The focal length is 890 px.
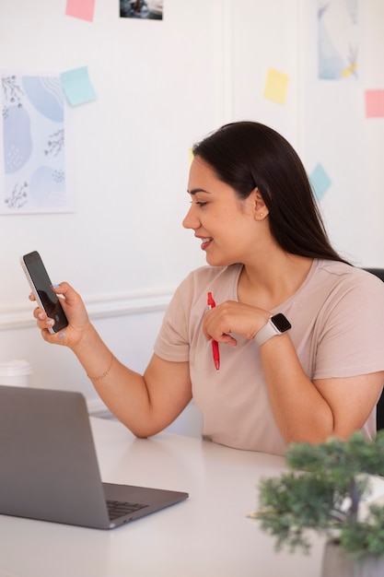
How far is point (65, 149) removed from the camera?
7.30ft

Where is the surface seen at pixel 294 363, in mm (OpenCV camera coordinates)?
(191, 140, 1664)

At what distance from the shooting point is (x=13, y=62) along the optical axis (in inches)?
83.4

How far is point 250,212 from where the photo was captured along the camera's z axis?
1802 mm

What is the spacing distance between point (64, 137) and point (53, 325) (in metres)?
0.62

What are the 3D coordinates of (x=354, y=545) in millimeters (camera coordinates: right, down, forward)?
(148, 234, 813)

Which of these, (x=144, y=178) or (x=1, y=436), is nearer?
(x=1, y=436)

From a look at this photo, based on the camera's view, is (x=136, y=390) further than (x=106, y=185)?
No

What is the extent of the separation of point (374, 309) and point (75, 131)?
94cm

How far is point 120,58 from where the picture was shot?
2320mm

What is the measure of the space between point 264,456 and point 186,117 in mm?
1144

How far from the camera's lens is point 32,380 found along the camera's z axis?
7.34ft

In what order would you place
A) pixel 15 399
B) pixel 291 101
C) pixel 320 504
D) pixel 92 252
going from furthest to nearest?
pixel 291 101
pixel 92 252
pixel 15 399
pixel 320 504

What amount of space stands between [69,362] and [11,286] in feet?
0.86

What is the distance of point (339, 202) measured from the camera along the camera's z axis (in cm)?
296

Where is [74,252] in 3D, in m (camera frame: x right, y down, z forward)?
(-0.30, -0.09, 2.28)

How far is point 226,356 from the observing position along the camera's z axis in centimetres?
182

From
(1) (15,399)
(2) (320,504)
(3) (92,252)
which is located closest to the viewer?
(2) (320,504)

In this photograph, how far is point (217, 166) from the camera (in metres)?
1.80

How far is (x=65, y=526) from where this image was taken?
129cm

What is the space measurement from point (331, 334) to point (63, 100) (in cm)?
96

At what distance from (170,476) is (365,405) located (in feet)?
1.27

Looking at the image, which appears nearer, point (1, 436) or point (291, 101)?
point (1, 436)
